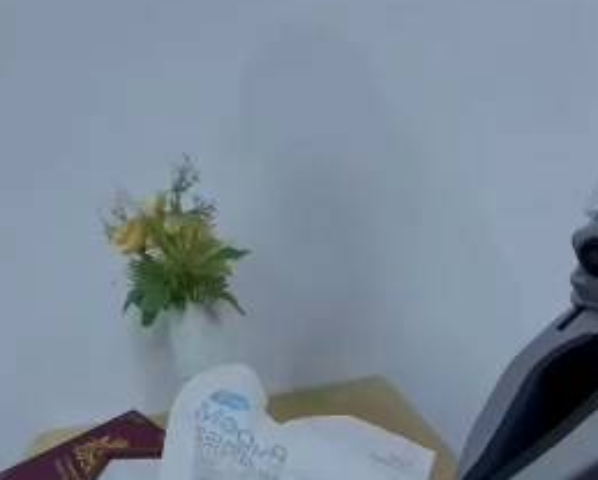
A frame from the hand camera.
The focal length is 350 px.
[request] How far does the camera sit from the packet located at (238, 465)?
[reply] 99 millimetres
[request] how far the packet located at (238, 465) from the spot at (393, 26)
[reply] 643 millimetres
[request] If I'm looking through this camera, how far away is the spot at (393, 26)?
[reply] 553 millimetres
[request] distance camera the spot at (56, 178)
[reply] 459 millimetres
